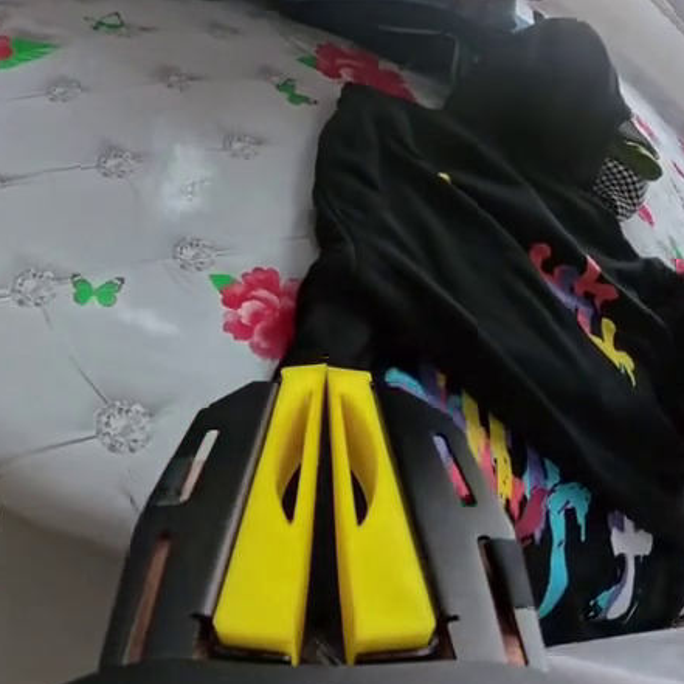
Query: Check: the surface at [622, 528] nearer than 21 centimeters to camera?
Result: No
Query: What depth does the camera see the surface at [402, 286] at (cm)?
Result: 40.1 centimeters
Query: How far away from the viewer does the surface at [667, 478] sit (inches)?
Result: 17.6 inches
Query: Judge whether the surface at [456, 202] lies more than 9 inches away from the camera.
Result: Yes
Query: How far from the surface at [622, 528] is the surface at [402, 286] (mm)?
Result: 382 millimeters
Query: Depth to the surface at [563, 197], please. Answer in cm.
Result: 63.2 centimeters
